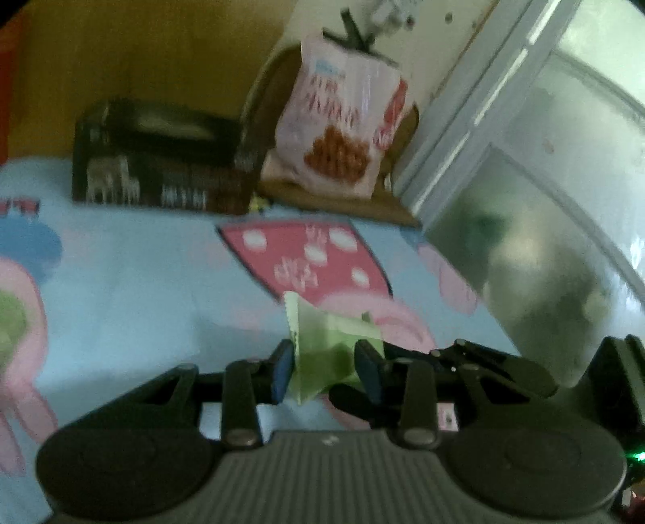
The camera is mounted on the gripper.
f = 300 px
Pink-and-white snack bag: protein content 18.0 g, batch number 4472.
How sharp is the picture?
The picture is rather soft and slightly blurry, so small print is hard to read.
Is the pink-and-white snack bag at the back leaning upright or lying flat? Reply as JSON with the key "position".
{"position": "leaning upright"}
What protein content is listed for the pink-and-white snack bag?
The listed protein content is 18.0 g.
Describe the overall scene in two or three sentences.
A black robotic gripper reaches over a light-blue surface printed with cartoon figures, with a small pale-green item between its jaws. Behind it are a dark box and a pink-and-white snack bag leaning on a brown object. A frosted glass panel in a pale frame stands on the right.
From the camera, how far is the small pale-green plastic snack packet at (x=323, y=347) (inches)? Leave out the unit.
6.0
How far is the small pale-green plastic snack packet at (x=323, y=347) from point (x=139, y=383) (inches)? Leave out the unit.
4.6
